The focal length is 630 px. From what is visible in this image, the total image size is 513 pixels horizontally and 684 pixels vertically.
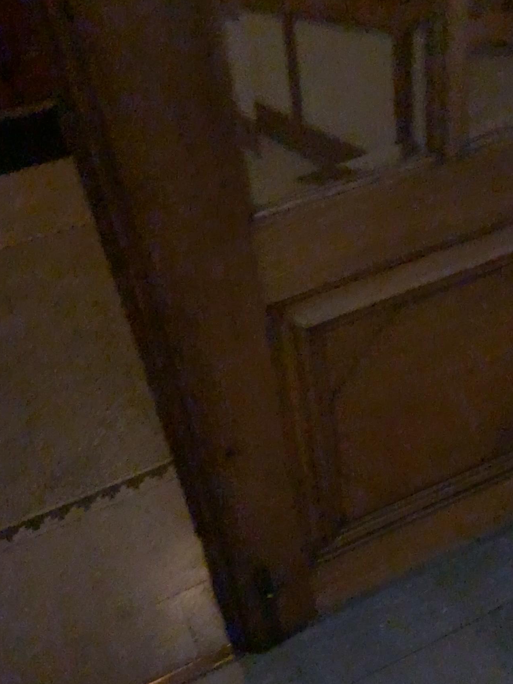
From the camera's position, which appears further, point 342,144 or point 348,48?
point 342,144

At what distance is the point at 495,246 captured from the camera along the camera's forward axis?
3.83ft

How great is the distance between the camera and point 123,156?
0.83 meters

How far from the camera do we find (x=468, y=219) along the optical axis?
1.11 metres

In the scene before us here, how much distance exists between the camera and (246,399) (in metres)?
1.11

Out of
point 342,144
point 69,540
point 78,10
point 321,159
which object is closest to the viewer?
point 78,10

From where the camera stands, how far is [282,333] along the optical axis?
1080mm

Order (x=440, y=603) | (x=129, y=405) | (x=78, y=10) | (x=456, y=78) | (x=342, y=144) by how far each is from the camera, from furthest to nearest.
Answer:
(x=342, y=144)
(x=129, y=405)
(x=440, y=603)
(x=456, y=78)
(x=78, y=10)

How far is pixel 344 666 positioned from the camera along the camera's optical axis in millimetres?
1437

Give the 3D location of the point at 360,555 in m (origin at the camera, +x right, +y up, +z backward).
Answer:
(0.24, -0.50, -1.48)

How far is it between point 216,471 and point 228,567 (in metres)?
0.29

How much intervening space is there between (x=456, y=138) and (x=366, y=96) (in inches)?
99.6

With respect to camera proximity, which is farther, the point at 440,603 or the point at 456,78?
the point at 440,603

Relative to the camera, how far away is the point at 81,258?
3.55 metres

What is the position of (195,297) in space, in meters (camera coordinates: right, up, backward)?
(-0.09, 0.07, -0.97)

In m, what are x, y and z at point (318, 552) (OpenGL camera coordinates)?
(0.14, -0.47, -1.42)

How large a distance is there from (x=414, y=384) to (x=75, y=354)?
181 cm

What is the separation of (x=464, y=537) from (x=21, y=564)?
1239 millimetres

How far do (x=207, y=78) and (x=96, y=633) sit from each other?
1376 millimetres

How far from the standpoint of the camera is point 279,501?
1.28m

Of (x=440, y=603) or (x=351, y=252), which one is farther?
(x=440, y=603)

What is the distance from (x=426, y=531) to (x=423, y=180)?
90cm

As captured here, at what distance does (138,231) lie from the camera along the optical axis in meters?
0.89
